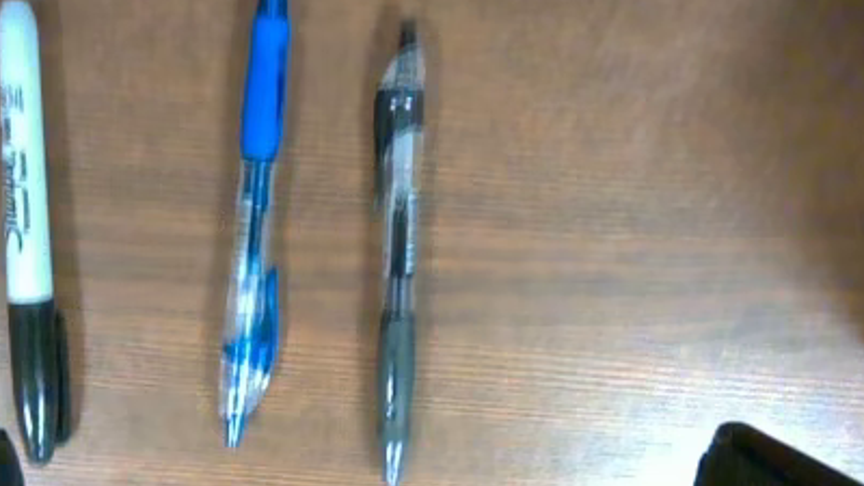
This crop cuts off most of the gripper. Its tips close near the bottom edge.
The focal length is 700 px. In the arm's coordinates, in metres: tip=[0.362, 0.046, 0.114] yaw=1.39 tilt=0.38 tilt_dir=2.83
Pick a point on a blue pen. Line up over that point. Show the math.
Blue pen: at (251, 301)
Spot straight below the gripper: (345, 293)
Gap right in the image: about -0.028 m
Gap up in the image: about -0.001 m
Image right, in the arm's axes = (cos(yaw), sin(yaw)) = (cos(1.39), sin(1.39)) = (0.180, 0.984)
Image up, in the arm's axes = (-sin(yaw), cos(yaw)) = (-0.984, 0.180)
Move = gap right * image right + gap up * image up = -0.028 * (0.180, 0.984) + (-0.001) * (-0.984, 0.180) = (-0.004, -0.028) m
New position = tip + move = (0.362, 0.046) + (-0.004, -0.028) = (0.358, 0.018) m
Distance to move = sqrt((-0.004)^2 + (-0.028)^2) = 0.028 m
Already lined up (within 0.02 m)? 0.028 >= 0.02, so no
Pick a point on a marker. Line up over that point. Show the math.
Marker: at (35, 320)
Spot straight below the gripper: (345, 293)
Gap right in the image: about -0.090 m
Gap up in the image: about -0.006 m
Image right, in the arm's axes = (cos(yaw), sin(yaw)) = (cos(1.39), sin(1.39)) = (0.180, 0.984)
Image up, in the arm's axes = (-sin(yaw), cos(yaw)) = (-0.984, 0.180)
Move = gap right * image right + gap up * image up = -0.090 * (0.180, 0.984) + (-0.006) * (-0.984, 0.180) = (-0.010, -0.090) m
New position = tip + move = (0.362, 0.046) + (-0.010, -0.090) = (0.352, -0.044) m
Distance to move = sqrt((-0.010)^2 + (-0.090)^2) = 0.091 m
Already lined up (within 0.02 m)? 0.091 >= 0.02, so no
